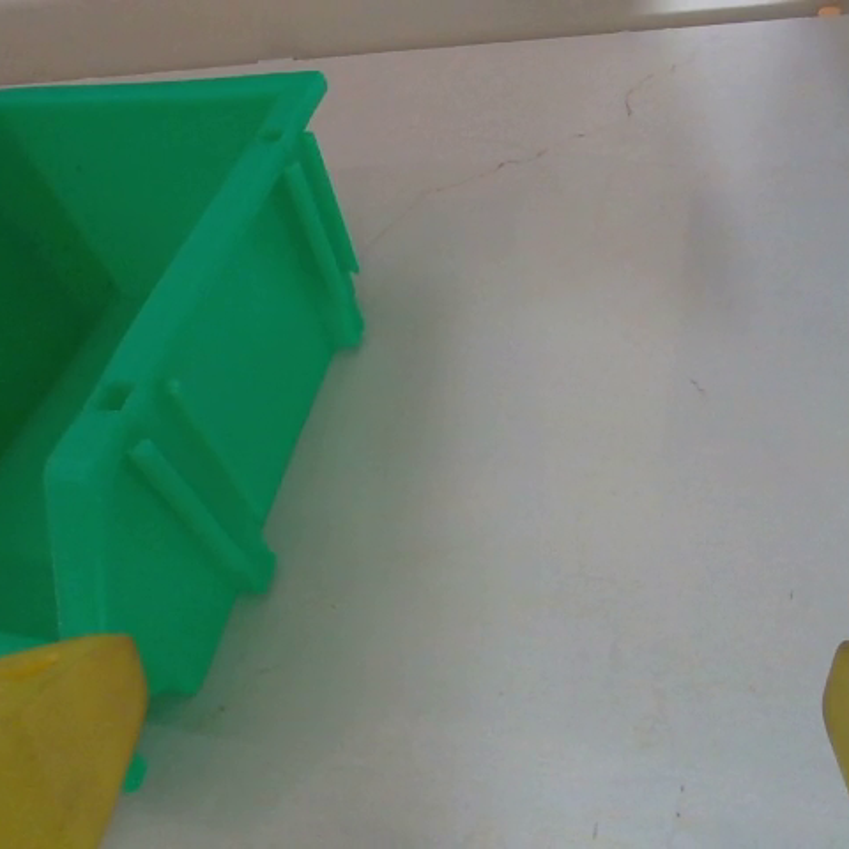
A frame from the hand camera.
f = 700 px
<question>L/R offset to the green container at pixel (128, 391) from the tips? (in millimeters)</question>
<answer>70 millimeters to the left</answer>
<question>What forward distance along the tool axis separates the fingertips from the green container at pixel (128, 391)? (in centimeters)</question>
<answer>around 5.5 centimeters</answer>
